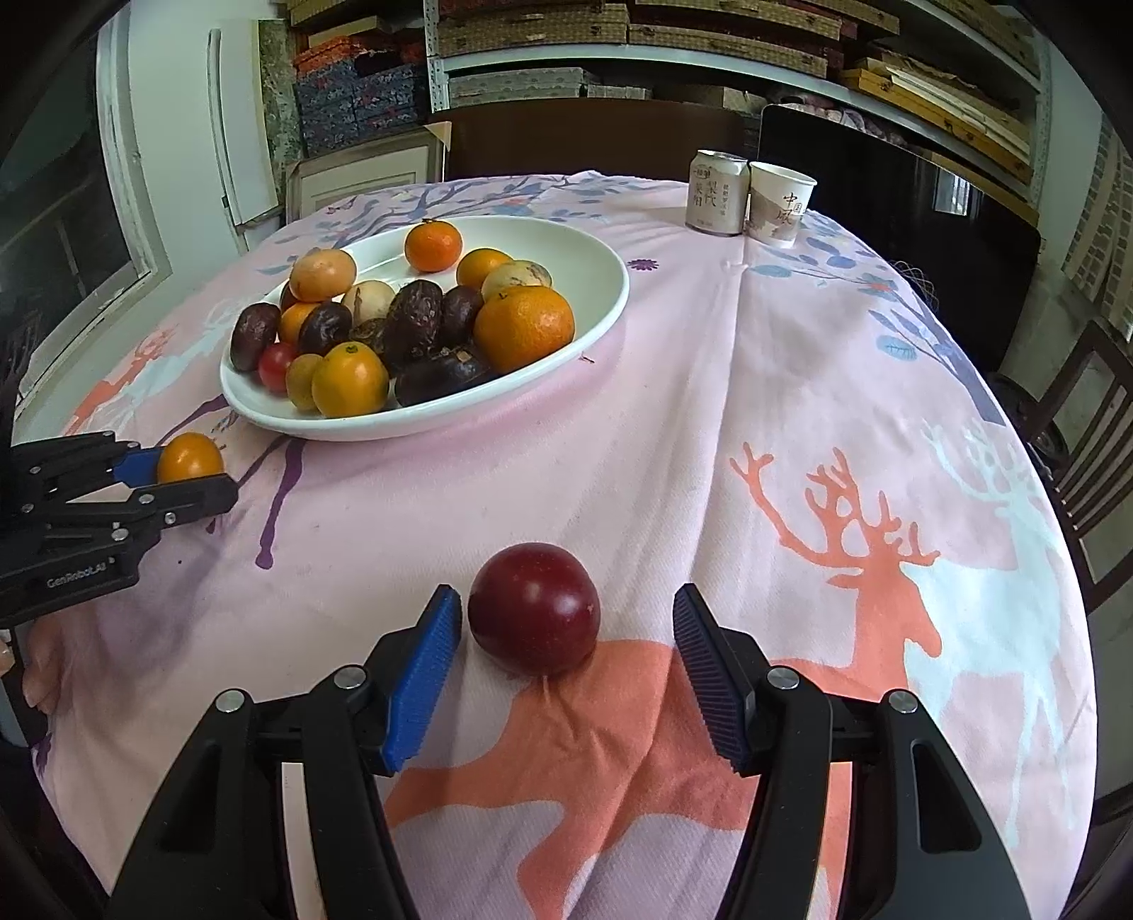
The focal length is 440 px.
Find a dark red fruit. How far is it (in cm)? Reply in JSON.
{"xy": [535, 609], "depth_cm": 10.8}
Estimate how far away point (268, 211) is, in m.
1.048
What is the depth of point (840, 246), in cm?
37.1
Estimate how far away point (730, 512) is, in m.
0.161
